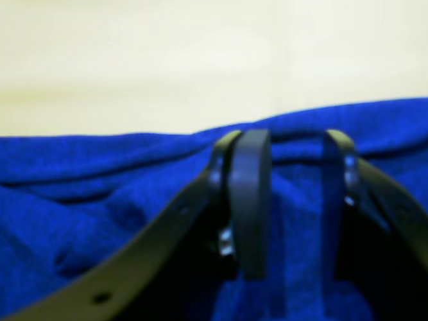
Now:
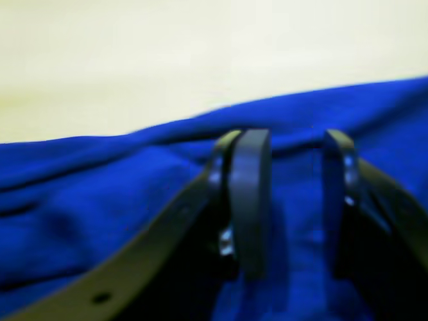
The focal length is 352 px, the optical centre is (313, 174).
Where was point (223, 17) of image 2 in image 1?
[286, 25]
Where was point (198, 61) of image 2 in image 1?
[260, 66]
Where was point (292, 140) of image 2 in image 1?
hidden
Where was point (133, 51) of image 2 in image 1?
[198, 53]
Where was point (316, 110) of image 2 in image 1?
[376, 121]
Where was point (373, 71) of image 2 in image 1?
out of view
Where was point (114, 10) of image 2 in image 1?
[182, 13]
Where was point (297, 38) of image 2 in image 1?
[357, 50]
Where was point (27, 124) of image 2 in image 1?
[95, 117]
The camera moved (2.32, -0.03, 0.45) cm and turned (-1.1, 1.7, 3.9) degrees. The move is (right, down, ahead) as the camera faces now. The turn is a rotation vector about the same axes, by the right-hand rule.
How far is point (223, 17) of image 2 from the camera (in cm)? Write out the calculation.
In image 1: (286, 25)
Lens distortion: small
Without the rotation = (286, 25) rotated by (1.1, -1.7, -3.9) degrees = (265, 19)
Parallax in x = 265 - 223 = 42 px
Pixels from centre = 265 - 313 = -48 px
Depth = (focal length · move right - pixels from centre · move ahead) / parallax = (352 · 2.32 - (-48) · 0.45) / 42 = (816.64 - (-21.6)) / 42 = 838.24 / 42 = 20.0 cm
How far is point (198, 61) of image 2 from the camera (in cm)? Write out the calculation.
In image 1: (260, 66)
Lens distortion: small
Without the rotation = (260, 66) rotated by (1.1, -1.7, -3.9) degrees = (241, 62)
Parallax in x = 241 - 198 = 43 px
Pixels from centre = 241 - 313 = -72 px
Depth = (focal length · move right - pixels from centre · move ahead) / parallax = (352 · 2.32 - (-72) · 0.45) / 43 = (816.64 - (-32.4)) / 43 = 849.04 / 43 = 19.7 cm
